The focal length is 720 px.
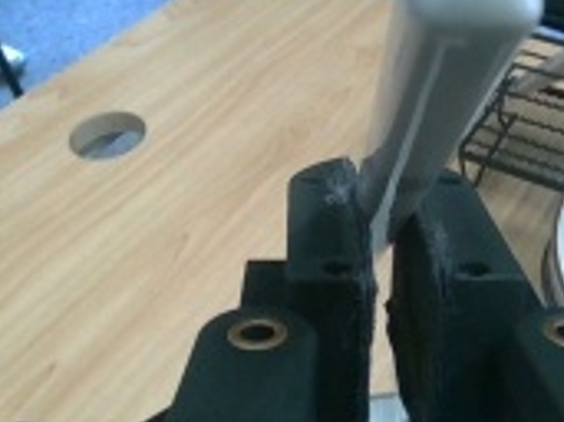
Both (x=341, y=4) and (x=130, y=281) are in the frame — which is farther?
(x=341, y=4)

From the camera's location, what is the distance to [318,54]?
0.516 metres

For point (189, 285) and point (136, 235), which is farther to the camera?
point (136, 235)

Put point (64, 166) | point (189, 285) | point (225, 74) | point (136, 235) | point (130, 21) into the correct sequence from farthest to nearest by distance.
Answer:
point (130, 21) > point (225, 74) > point (64, 166) > point (136, 235) > point (189, 285)

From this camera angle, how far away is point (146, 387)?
12.96 inches

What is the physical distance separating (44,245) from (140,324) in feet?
0.273

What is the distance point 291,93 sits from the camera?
19.12 inches

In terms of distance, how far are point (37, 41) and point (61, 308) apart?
1.550 metres

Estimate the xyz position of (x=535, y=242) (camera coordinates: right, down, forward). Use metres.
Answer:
(0.135, 0.017, 0.375)

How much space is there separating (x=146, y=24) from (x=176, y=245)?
0.243 m

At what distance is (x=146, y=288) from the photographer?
0.371m

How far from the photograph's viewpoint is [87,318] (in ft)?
1.180

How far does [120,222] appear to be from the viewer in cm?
40.7

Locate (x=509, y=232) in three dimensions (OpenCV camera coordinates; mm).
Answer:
(122, 11, 380)

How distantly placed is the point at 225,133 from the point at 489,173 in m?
0.165

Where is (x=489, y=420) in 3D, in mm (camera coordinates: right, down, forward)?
(24, 24, 81)

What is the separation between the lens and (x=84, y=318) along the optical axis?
36.0 cm

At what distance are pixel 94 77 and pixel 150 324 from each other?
231mm

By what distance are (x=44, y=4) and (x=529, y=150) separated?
1.731 metres

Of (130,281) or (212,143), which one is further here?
(212,143)

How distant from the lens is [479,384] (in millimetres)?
80

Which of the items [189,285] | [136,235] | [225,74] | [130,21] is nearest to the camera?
[189,285]

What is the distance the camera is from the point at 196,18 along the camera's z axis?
22.31 inches
